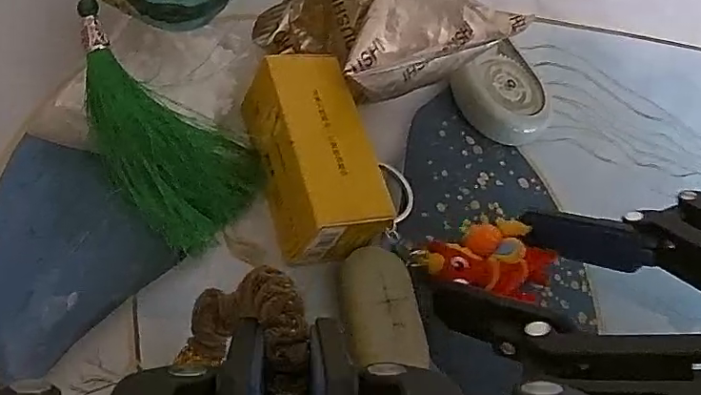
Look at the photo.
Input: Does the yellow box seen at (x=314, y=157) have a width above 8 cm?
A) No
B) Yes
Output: A
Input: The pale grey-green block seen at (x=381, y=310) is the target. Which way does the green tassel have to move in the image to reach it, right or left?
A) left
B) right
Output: B
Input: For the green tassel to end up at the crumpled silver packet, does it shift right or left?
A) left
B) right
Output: B
